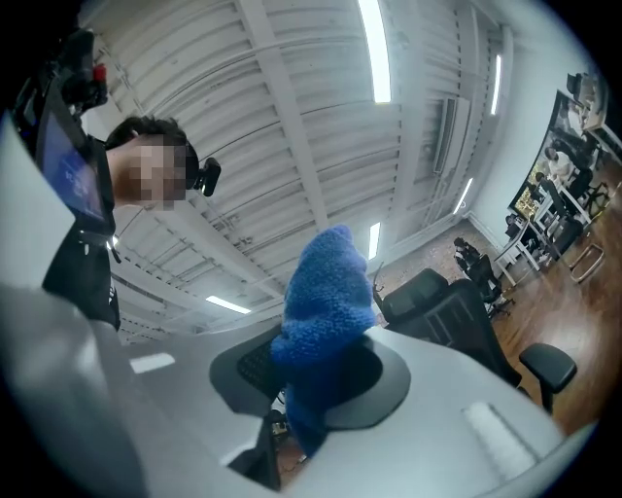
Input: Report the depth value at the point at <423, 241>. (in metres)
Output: 3.49m
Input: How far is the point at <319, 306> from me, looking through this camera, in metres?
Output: 0.07m
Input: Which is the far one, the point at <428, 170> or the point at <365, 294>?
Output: the point at <428, 170>
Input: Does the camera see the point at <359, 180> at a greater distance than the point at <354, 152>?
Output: yes
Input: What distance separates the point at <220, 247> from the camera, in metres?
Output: 1.92m
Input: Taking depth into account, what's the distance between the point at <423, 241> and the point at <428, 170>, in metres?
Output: 2.01m
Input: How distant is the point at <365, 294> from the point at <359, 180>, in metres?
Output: 2.38m
